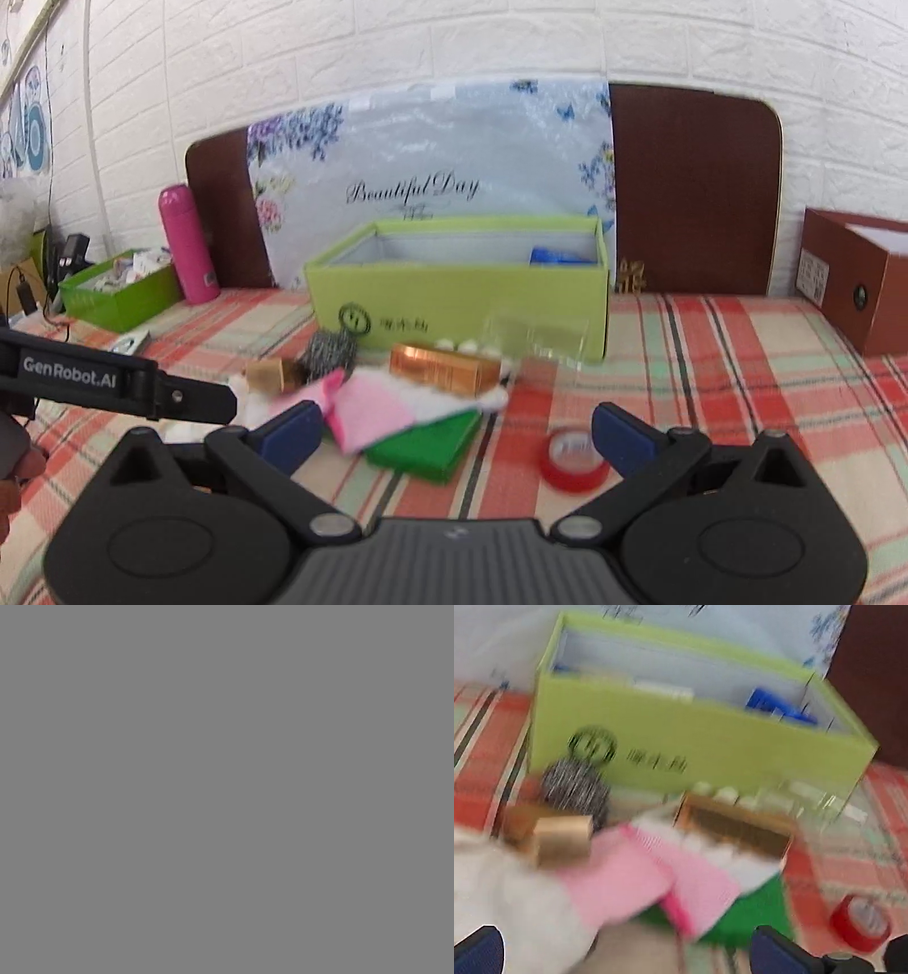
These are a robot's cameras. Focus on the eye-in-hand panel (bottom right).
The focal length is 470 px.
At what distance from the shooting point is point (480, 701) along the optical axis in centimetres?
41.8

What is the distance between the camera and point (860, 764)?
377mm

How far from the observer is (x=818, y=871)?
0.37m

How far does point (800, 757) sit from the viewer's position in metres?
0.36

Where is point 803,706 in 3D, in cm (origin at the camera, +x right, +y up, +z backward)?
(13.7, 9.3, -50.2)

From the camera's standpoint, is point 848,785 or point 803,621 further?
point 803,621

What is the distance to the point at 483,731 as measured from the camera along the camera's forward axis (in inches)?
14.81

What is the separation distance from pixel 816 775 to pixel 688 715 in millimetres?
125

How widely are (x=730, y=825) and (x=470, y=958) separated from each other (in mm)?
230

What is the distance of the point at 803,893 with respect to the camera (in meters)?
0.34

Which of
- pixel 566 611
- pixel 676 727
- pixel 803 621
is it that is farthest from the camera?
pixel 803 621

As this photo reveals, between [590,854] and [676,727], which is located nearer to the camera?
[590,854]

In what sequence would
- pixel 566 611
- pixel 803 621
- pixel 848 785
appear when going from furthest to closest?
pixel 803 621
pixel 566 611
pixel 848 785

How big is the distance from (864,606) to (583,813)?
0.39 meters

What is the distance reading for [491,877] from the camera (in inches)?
9.10

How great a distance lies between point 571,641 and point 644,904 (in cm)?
30.0

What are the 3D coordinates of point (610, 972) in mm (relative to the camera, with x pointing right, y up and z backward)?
(-37, -101, -240)

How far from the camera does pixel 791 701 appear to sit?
50.6cm

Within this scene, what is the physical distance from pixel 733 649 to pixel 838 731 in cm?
13.6

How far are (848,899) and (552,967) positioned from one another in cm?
22.0

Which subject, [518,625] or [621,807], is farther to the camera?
[518,625]

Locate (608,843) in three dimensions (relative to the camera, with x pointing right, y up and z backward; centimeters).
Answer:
(-4.3, -3.2, -27.2)

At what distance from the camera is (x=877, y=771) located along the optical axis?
54.2cm
